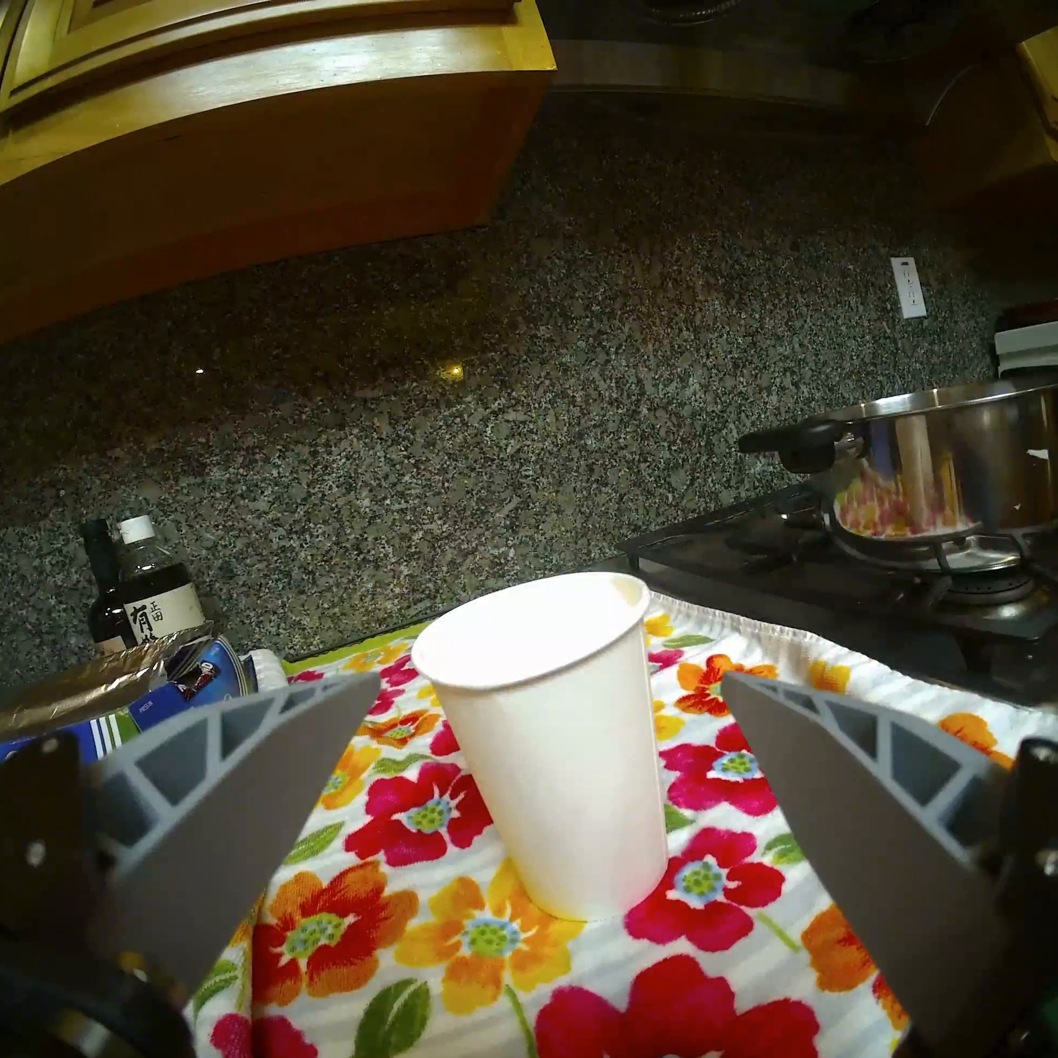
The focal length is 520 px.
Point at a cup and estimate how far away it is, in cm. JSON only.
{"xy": [570, 627], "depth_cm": 21.3}
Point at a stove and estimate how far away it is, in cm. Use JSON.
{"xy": [1036, 630], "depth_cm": 21.4}
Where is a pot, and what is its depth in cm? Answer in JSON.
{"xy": [940, 478], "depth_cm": 28.7}
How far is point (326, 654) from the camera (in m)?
0.59
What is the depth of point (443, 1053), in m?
0.13
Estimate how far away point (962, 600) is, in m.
0.28
